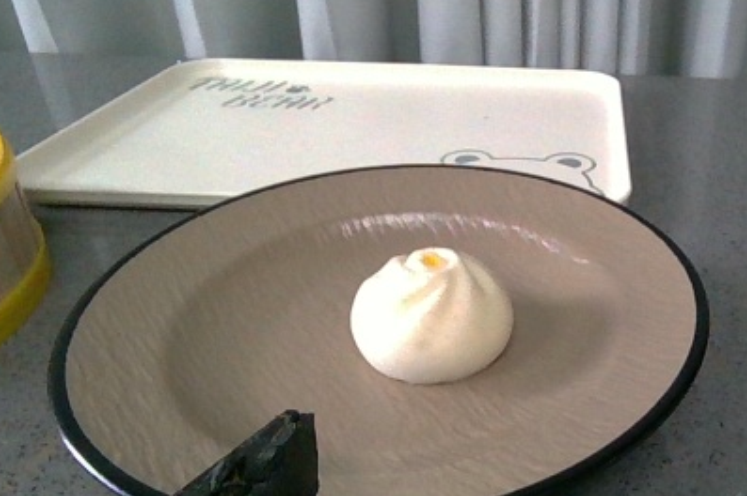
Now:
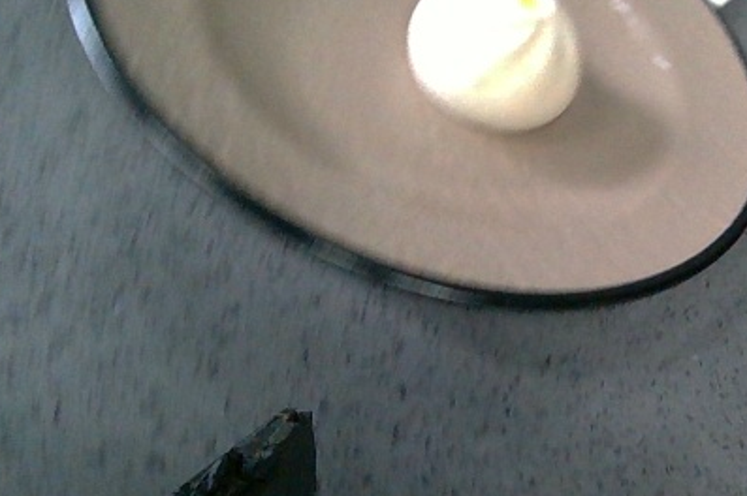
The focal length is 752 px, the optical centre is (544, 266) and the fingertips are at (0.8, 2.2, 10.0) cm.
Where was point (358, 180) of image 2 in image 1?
[346, 471]
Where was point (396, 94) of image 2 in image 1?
[361, 390]
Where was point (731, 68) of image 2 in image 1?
[639, 235]
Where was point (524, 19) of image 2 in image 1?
[434, 279]
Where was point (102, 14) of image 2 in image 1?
[84, 433]
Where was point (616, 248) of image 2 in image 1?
[592, 422]
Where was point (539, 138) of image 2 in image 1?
[498, 367]
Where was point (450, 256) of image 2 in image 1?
[439, 494]
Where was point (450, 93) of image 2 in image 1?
[403, 365]
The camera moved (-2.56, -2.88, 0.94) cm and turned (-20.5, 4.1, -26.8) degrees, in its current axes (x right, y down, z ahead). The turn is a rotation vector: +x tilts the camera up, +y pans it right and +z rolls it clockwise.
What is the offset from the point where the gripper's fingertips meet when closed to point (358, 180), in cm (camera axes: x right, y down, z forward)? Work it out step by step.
In image 1: (346, 471)
Lens distortion: small
With the camera's turn undone = (346, 471) rotated by (20.5, -4.1, 26.8) degrees = (281, 83)
Disparity in y = 83 - 180 = -97 px
Pixels from centre = 83 - 266 = -183 px
Depth = (focal length * move down - pixels from centre * move ahead) / disparity = (752 * (-2.88) - (-183) * 0.94) / (-97) = (-2165.76 - (-172.02)) / (-97) = -1993.74 / (-97) = 20.6 cm
Right of the camera = (x - centre x) * depth / focal length = (358 - 544) * 20.6 / 752 = -5.1 cm
Down from the camera = (y - centre y) * depth / focal length = (180 - 266) * 20.6 / 752 = -2.4 cm
From the fingertips = (right, down, depth) - fingertips = (-5.1, -2.4, 20.6) - (0.8, 2.2, 10.0) = (-5.9, -4.6, 10.6) cm
Between the fingers? no
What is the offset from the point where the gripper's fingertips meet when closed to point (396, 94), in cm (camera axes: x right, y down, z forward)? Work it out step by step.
In image 1: (361, 390)
Lens distortion: small
With the camera's turn undone = (361, 390) rotated by (20.5, -4.1, 26.8) degrees = (325, 13)
Disparity in y = 13 - 94 = -81 px
Pixels from centre = 13 - 266 = -253 px
Depth = (focal length * move down - pixels from centre * move ahead) / disparity = (752 * (-2.88) - (-253) * 0.94) / (-81) = (-2165.76 - (-237.82)) / (-81) = -1927.94 / (-81) = 23.8 cm
Right of the camera = (x - centre x) * depth / focal length = (396 - 544) * 23.8 / 752 = -4.7 cm
Down from the camera = (y - centre y) * depth / focal length = (94 - 266) * 23.8 / 752 = -5.4 cm
From the fingertips = (right, down, depth) - fingertips = (-4.7, -5.4, 23.8) - (0.8, 2.2, 10.0) = (-5.5, -7.6, 13.8) cm
Between the fingers? no
